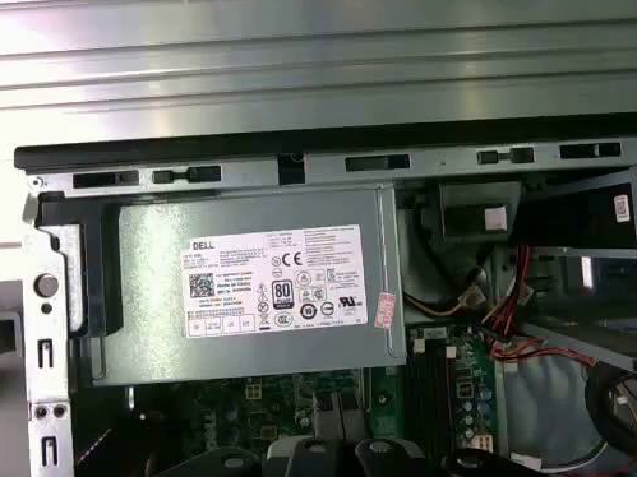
1. I need to know: is point x=421, y=334 nearer the camera than point x=464, y=223 is? Reply YES or NO.
NO
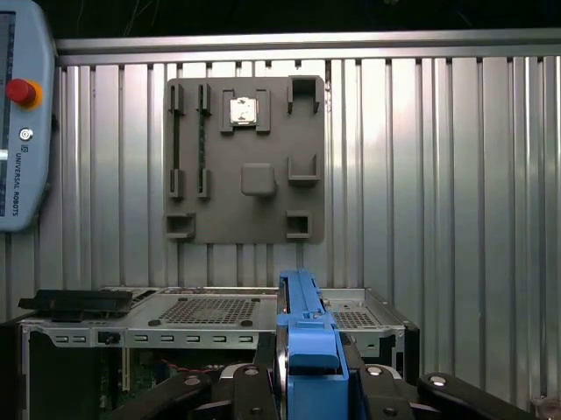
2. I need to know: is point x=321, y=52 nearer the camera than point x=203, y=381 is? Reply YES or NO.
NO
